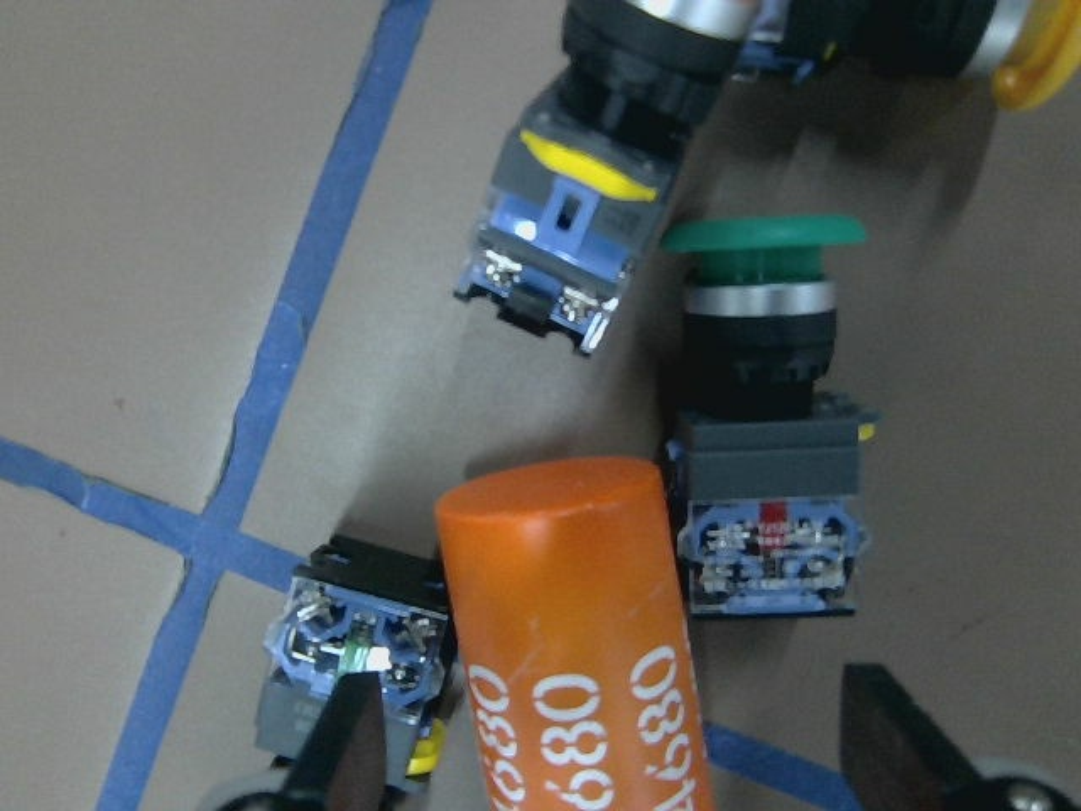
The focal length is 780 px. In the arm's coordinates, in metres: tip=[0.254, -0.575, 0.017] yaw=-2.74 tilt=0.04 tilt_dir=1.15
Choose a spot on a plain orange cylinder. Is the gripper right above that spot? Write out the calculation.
Plain orange cylinder: pixel (558, 548)
Going straight down, the gripper lands at: (605, 688)
Error right in the image ≈ -0.009 m
Error up in the image ≈ 0.037 m
Image right, in the arm's axes = (cos(yaw), sin(yaw)) = (cos(-2.74), sin(-2.74)) = (-0.920, -0.391)
Image up, in the arm's axes = (-sin(yaw), cos(yaw)) = (0.391, -0.920)
Move = error right × image right + error up × image up = -0.009 × (-0.920, -0.391) + 0.037 × (0.391, -0.920) = (0.023, -0.031) m
Goal = tip + move = (0.254, -0.575) + (0.023, -0.031) = (0.277, -0.606) m
Distance to move = √(0.023² + (-0.031)²) = 0.039 m
Lined up (within 0.02 m)? 0.039 ≥ 0.02, so no
